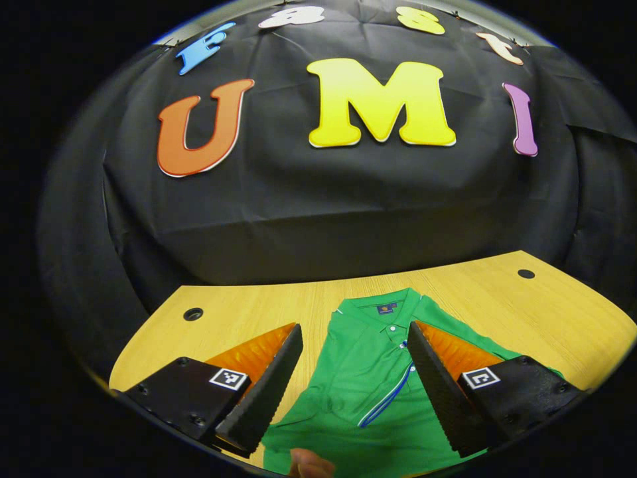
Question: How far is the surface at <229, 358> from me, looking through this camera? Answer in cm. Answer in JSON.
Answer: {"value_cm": 9.4}

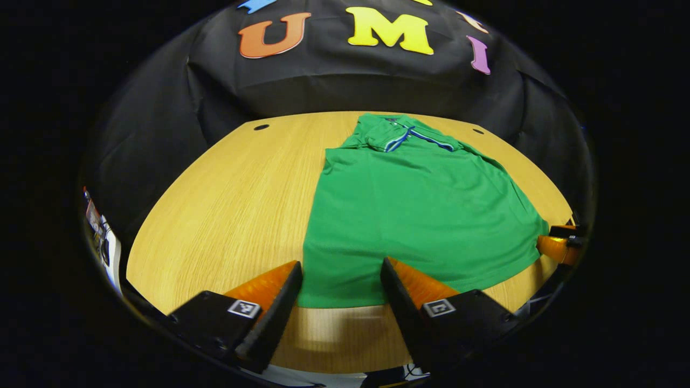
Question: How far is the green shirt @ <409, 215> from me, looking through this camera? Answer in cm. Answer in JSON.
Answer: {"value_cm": 18.9}

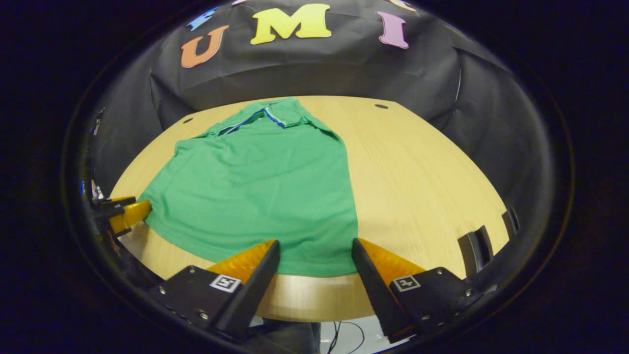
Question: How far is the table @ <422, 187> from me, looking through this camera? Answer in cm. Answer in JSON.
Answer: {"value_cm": 20.9}

